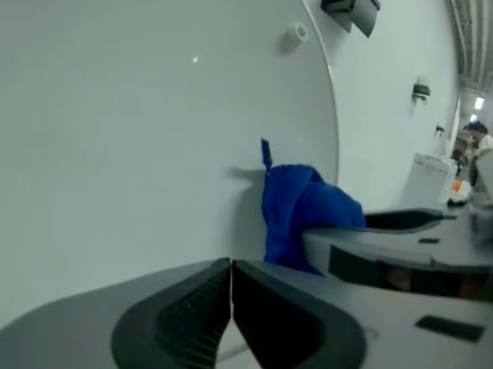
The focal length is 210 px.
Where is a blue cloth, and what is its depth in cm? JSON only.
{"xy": [301, 210], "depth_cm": 13.8}
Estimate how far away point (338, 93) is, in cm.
64.6
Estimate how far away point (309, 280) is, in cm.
7.9
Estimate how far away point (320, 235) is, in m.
0.117
